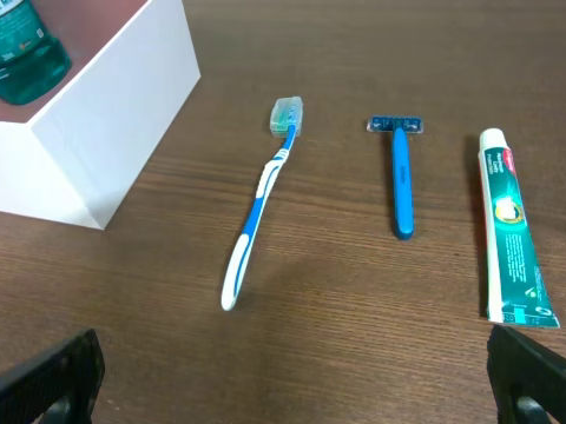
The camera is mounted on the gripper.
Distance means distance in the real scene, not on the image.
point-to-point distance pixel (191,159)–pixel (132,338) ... 145 mm
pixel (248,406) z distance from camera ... 193 mm
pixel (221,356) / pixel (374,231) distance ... 123 mm
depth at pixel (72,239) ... 265 mm
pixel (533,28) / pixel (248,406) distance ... 457 mm
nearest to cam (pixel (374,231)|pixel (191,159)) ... pixel (374,231)
